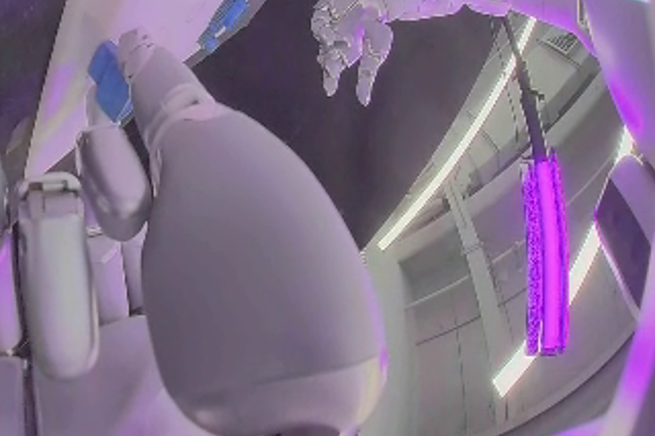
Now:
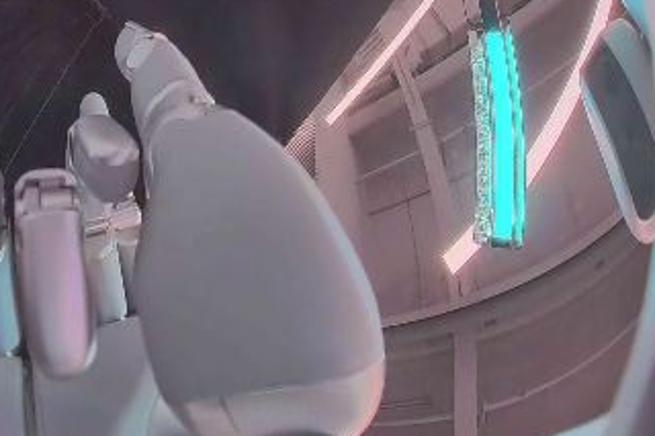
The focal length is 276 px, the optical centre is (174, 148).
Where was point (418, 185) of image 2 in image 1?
[468, 311]
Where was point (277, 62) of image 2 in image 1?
[341, 192]
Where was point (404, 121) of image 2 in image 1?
[455, 246]
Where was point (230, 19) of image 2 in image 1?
[301, 149]
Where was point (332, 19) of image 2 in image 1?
[393, 151]
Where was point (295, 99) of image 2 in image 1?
[356, 227]
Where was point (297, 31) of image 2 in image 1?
[361, 163]
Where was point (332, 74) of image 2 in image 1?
[391, 204]
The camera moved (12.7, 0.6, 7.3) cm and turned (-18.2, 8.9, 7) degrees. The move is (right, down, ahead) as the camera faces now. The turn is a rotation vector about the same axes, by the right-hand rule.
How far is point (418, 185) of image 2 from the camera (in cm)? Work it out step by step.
In image 1: (468, 311)
Lens distortion: too large to triangulate
Depth: about 199.3 cm
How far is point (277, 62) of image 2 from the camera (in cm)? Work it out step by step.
In image 1: (341, 192)
Lens distortion: too large to triangulate
Depth: about 116.5 cm
